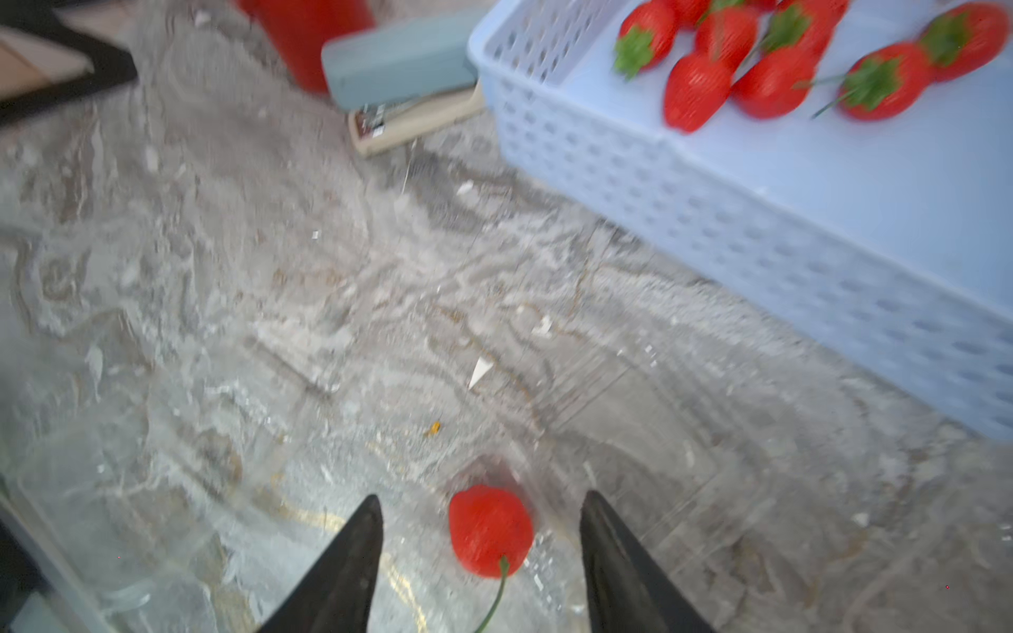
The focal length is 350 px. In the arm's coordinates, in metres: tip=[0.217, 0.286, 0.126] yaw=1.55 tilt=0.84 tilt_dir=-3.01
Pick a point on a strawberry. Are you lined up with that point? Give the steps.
Strawberry: pixel (489, 526)
Where the gripper would land, going straight down: (520, 483)
Offset right in the image ≈ -0.014 m
Offset up in the image ≈ -0.016 m
Image right, in the arm's axes = (cos(yaw), sin(yaw)) = (cos(1.55), sin(1.55)) = (0.021, 1.000)
Image up, in the arm's axes = (-sin(yaw), cos(yaw)) = (-1.000, 0.021)
Move = offset right × image right + offset up × image up = -0.014 × (0.021, 1.000) + (-0.016) × (-1.000, 0.021) = (0.016, -0.014) m
New position = tip + move = (0.217, 0.286) + (0.016, -0.014) = (0.233, 0.272) m
Distance to move = √(0.016² + (-0.014)²) = 0.021 m
Lined up (within 0.02 m)? 0.021 ≥ 0.02, so no
